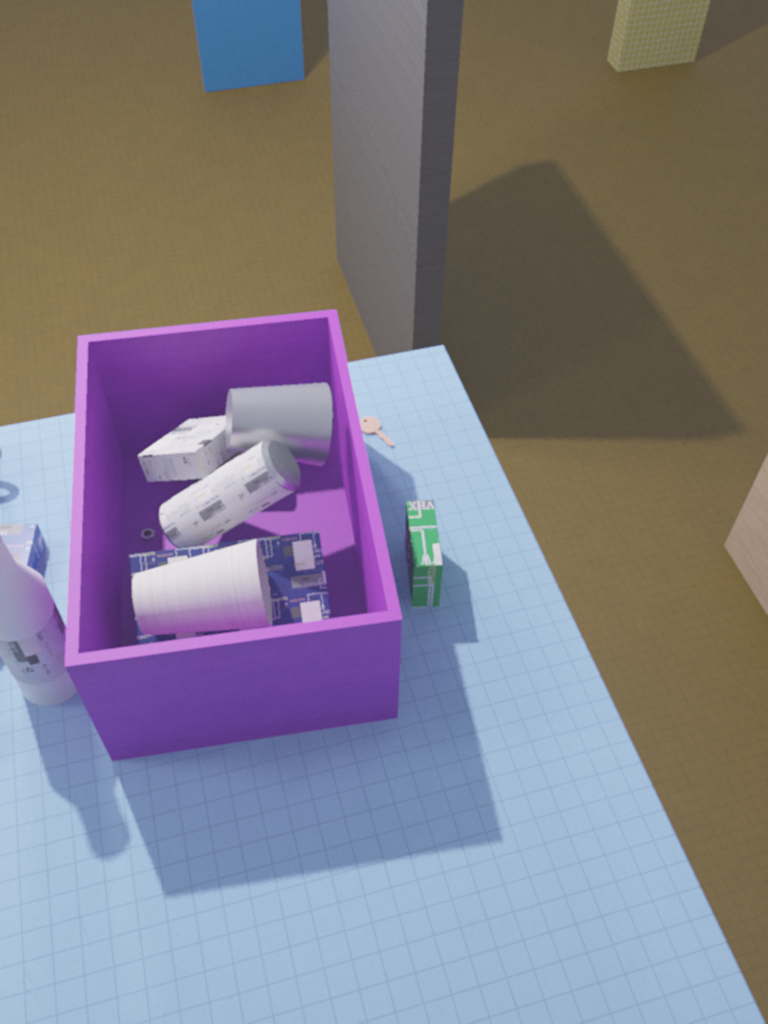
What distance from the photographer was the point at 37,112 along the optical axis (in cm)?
325.2

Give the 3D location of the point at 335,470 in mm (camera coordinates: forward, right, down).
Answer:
(1080, -54, -46)

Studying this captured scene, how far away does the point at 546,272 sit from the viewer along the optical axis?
2739 mm

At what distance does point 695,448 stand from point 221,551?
5.706ft

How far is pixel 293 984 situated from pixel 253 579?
1.046ft

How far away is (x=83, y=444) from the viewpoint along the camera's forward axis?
0.88 meters

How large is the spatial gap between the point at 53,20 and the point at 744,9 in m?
2.67

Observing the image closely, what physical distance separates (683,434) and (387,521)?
1510 millimetres

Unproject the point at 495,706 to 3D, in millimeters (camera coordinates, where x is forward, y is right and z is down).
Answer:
(903, 104, 182)

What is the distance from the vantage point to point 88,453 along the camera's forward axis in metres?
0.89

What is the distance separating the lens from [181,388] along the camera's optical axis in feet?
3.38

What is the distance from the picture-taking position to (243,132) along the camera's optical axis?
125.43 inches

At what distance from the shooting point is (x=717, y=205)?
116.18 inches

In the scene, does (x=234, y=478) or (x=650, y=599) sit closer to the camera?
(x=234, y=478)

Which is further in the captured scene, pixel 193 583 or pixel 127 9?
pixel 127 9

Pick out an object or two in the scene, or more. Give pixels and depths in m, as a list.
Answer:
- cup (281, 419): 0.884 m

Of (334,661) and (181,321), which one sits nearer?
(334,661)

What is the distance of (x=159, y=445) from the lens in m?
0.93
